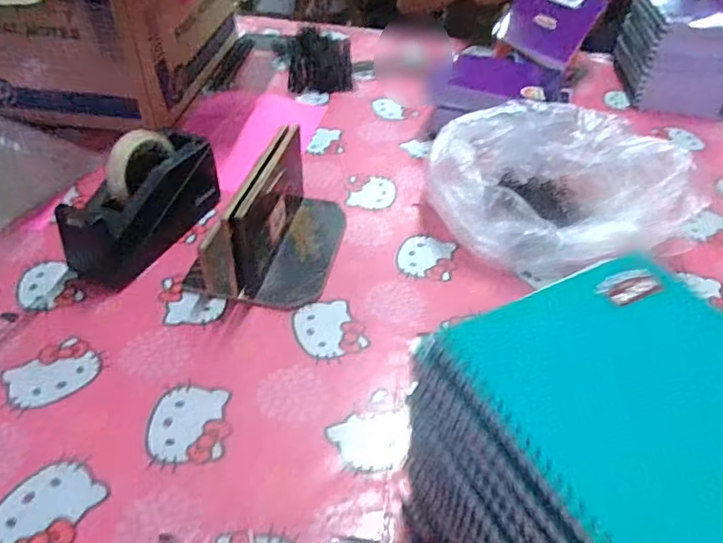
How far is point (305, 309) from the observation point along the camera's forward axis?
607 mm

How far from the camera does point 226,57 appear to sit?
1.090 m

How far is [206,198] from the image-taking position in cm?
70.7

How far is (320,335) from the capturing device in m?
0.580

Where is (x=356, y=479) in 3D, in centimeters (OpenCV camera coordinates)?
(-0.4, 17.9, 46.6)

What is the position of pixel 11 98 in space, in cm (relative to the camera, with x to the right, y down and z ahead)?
(-56.1, -27.7, 86.6)

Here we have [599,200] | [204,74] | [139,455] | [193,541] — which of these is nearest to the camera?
[193,541]

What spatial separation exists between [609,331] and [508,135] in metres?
0.497

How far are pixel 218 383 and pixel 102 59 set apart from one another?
21.68 inches

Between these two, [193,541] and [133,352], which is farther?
[133,352]

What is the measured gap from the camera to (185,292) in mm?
624

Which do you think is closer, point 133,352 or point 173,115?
point 133,352

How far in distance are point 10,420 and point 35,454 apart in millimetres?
49

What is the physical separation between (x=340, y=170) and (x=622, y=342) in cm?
59.4

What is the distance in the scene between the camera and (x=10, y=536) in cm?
42.5

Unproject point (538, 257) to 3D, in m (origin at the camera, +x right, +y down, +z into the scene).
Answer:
(0.213, -0.017, 0.650)

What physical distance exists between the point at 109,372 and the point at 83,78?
0.528 m

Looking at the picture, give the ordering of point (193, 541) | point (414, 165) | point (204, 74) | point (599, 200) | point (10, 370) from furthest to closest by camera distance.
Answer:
point (204, 74) → point (414, 165) → point (599, 200) → point (10, 370) → point (193, 541)

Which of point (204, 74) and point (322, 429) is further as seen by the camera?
point (204, 74)

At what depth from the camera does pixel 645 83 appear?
97.8cm

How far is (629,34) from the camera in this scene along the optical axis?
40.97 inches

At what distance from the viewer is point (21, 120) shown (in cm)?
88.0

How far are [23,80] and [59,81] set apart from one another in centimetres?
5.8
